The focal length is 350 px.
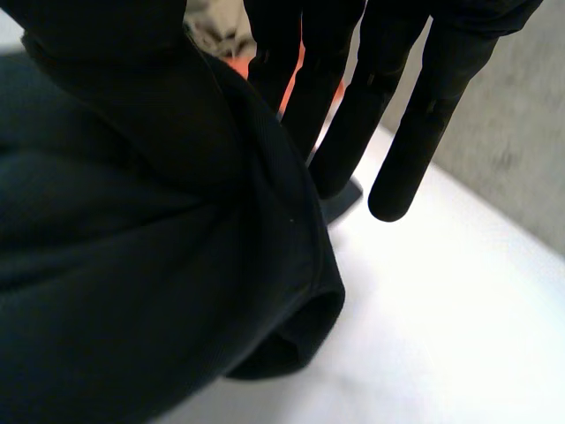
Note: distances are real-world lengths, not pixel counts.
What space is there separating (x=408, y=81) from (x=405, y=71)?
1.8 cm

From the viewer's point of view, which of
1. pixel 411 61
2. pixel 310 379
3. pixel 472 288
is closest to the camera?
pixel 310 379

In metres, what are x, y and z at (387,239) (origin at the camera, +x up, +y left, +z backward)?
(-0.040, -0.141, -0.451)

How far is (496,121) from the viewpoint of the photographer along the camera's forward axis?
548 millimetres

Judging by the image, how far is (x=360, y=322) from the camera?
0.365 meters

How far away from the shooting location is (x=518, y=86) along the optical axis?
1.705ft

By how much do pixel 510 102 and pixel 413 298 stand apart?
358mm

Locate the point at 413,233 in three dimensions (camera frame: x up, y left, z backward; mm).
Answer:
(-33, -181, -469)

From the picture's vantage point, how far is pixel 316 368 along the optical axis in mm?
323

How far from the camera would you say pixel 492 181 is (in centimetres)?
57.1

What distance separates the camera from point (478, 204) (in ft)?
1.838

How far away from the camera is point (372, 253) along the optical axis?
0.429 meters

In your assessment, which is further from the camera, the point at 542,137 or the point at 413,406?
the point at 542,137

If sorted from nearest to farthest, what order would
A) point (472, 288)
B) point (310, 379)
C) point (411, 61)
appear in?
point (310, 379) < point (472, 288) < point (411, 61)

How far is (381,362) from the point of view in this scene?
1.123 feet

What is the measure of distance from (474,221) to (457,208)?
0.030m

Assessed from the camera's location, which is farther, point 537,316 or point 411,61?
point 411,61

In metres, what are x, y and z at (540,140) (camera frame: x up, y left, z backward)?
(0.104, -0.393, -0.518)

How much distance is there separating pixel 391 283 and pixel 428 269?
6.2 centimetres

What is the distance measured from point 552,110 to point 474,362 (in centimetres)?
38.6

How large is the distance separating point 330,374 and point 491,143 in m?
0.460

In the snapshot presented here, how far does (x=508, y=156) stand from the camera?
21.61 inches

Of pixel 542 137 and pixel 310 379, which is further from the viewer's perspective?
pixel 542 137
